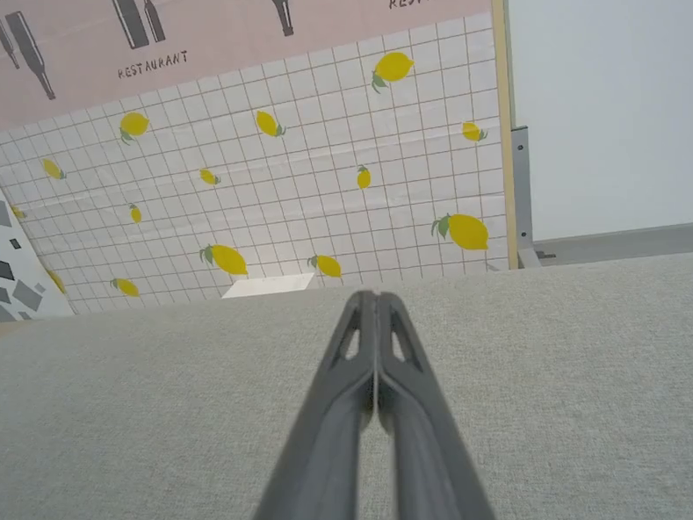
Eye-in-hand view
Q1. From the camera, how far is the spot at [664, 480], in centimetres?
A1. Around 20.8 centimetres.

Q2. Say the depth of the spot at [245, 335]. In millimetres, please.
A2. 421 millimetres, roughly.

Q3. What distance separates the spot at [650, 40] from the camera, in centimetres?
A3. About 83.7 centimetres.

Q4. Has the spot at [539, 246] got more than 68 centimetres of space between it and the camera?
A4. Yes.

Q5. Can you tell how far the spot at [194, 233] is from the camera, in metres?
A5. Approximately 1.071 metres.

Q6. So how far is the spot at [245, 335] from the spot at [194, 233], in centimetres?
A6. Approximately 71.8 centimetres.

